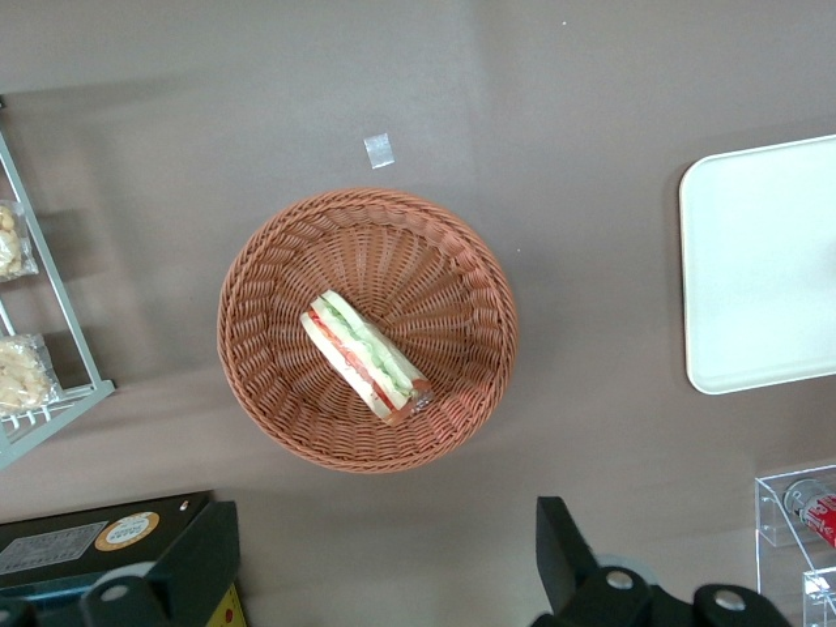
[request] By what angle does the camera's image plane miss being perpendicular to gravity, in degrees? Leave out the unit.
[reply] 13
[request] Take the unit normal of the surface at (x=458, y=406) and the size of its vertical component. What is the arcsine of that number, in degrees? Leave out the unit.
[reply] 34
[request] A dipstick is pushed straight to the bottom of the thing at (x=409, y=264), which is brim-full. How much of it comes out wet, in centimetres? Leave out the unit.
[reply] 4.5
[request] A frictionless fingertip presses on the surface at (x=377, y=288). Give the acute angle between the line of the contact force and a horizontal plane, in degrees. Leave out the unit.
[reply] 88
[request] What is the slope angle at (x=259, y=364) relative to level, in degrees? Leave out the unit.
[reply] 61
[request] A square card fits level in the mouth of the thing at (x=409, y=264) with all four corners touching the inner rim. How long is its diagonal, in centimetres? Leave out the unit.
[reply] 27.5
